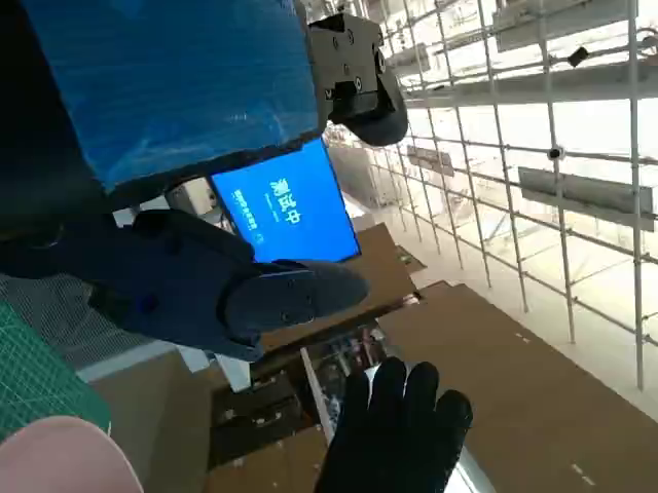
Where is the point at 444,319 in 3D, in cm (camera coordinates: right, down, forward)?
(97.5, 59.1, 336.2)

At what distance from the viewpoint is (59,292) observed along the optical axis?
121.6 cm

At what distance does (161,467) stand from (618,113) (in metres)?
3.36

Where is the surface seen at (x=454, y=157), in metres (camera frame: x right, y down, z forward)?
(1.387, -1.000, 4.392)

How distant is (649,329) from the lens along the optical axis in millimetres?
2655

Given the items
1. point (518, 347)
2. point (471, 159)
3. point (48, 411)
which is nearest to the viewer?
point (48, 411)

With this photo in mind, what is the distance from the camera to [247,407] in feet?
10.22

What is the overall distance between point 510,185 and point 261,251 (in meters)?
3.06

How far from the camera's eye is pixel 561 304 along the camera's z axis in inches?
133.21

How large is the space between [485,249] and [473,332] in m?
1.33

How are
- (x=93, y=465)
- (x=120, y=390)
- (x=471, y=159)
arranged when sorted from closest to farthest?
(x=93, y=465) → (x=120, y=390) → (x=471, y=159)

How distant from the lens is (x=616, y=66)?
2.31 meters

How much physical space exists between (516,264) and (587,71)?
5.961 feet

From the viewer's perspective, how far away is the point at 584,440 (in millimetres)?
2144

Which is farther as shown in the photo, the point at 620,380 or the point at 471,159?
the point at 471,159

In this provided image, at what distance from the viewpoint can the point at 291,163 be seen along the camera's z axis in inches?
47.99

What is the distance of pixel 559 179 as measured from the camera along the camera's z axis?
3087mm

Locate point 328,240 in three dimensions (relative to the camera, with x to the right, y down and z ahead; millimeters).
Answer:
(2, -28, 1359)

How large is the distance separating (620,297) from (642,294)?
19.4 cm

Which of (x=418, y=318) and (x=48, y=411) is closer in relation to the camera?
(x=48, y=411)

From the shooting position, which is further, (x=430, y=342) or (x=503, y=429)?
(x=430, y=342)

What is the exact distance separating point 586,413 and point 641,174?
58.58 inches

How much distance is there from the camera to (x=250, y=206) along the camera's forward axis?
48.57 inches
